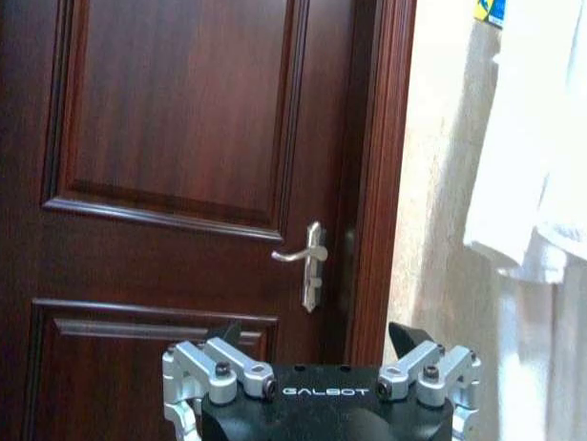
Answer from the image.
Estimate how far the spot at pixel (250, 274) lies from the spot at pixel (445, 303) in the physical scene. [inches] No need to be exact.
16 in.
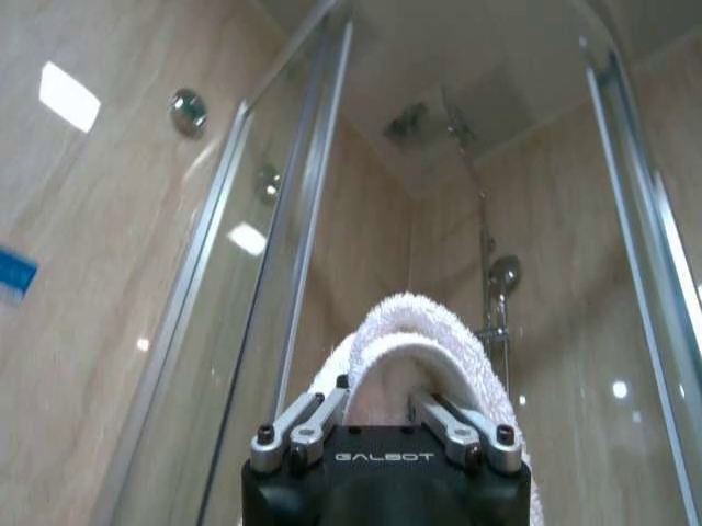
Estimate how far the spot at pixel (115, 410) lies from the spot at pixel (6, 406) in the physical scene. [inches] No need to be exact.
6 in.
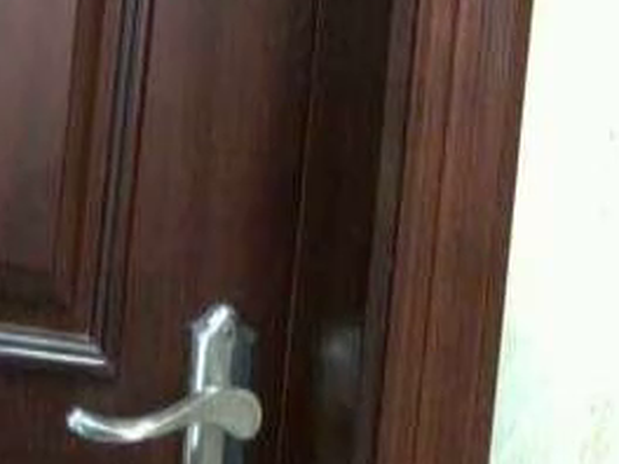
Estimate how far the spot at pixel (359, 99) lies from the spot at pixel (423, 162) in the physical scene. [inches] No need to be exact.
2 in.
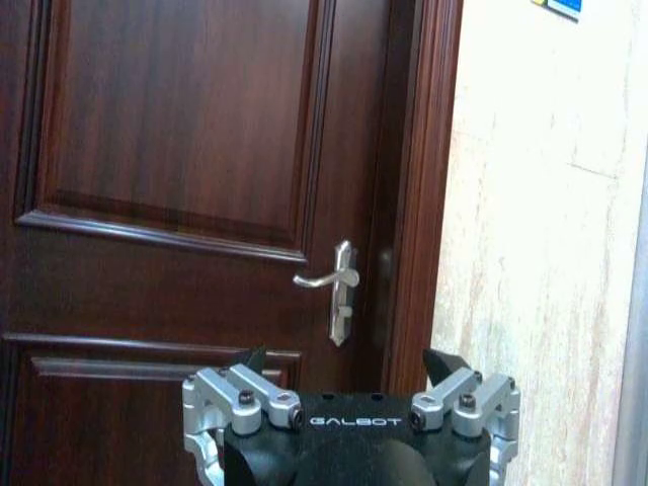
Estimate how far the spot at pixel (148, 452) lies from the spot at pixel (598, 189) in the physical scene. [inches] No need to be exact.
36 in.
